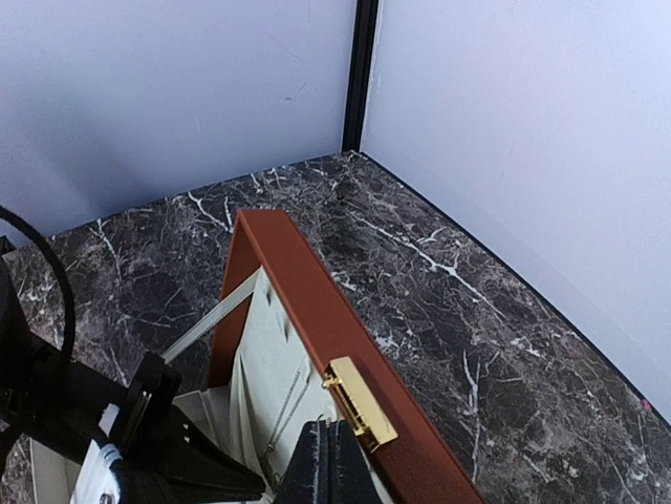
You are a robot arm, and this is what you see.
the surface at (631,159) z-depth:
30.8 centimetres
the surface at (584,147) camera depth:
36.0 centimetres
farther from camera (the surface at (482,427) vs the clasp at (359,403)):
the surface at (482,427)
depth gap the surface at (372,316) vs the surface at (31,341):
28.2 centimetres
